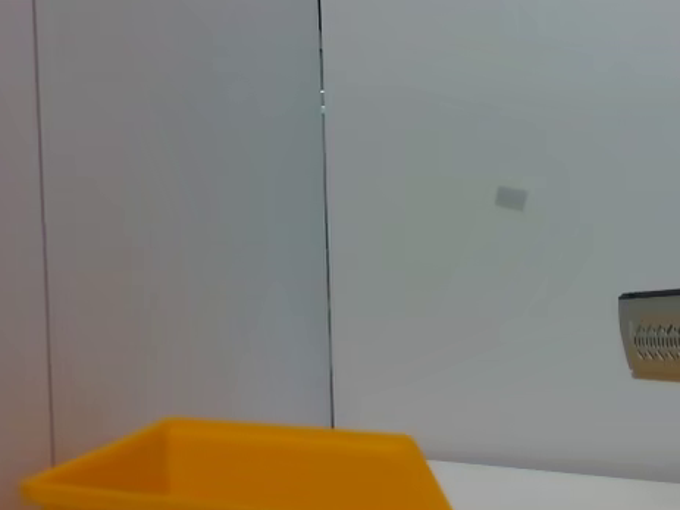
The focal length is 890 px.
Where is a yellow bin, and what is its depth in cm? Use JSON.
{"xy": [244, 485], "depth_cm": 59.3}
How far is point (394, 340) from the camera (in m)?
0.919
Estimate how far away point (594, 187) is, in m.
0.854
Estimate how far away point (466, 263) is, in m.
0.893
